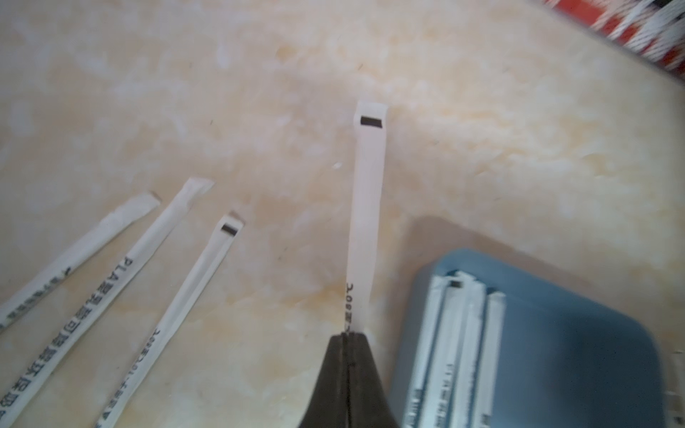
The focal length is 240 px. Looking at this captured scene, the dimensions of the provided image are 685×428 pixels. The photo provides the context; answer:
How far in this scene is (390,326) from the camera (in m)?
0.177

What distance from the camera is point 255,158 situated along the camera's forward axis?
18.7cm

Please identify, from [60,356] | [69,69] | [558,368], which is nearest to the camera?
[60,356]

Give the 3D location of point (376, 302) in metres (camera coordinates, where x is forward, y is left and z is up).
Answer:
(0.179, -0.023, -0.064)

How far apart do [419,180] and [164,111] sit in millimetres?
210

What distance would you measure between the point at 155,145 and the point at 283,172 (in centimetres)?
9.2

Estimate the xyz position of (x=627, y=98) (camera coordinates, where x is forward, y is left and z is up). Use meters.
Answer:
(0.314, -0.370, 0.138)

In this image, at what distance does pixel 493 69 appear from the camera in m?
0.274

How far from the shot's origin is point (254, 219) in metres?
0.175

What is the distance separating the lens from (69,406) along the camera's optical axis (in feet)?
0.430

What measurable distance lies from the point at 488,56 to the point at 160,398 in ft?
1.334

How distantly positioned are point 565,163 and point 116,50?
1.399 feet

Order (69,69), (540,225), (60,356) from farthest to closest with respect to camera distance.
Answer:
1. (540,225)
2. (69,69)
3. (60,356)

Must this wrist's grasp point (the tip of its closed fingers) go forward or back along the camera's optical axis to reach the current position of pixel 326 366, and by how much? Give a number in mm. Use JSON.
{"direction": "back", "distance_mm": 19}

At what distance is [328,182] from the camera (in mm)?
195

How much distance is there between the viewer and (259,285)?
0.542 feet

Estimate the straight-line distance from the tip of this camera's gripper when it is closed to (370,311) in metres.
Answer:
0.086

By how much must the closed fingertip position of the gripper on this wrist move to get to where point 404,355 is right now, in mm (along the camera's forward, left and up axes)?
(68, -40, -41)

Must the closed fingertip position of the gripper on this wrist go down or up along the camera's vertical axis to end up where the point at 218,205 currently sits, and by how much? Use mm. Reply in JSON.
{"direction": "up", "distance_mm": 55}

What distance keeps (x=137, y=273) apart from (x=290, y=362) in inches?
4.38

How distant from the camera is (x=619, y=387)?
18.3cm

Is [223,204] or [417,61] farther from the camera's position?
[417,61]

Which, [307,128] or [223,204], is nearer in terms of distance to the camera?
[223,204]

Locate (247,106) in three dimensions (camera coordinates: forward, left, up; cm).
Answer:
(19.6, 8.0, 8.0)

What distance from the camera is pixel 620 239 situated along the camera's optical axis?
0.249 meters

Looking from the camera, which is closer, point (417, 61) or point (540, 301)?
point (540, 301)

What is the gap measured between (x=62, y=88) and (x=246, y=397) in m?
0.236
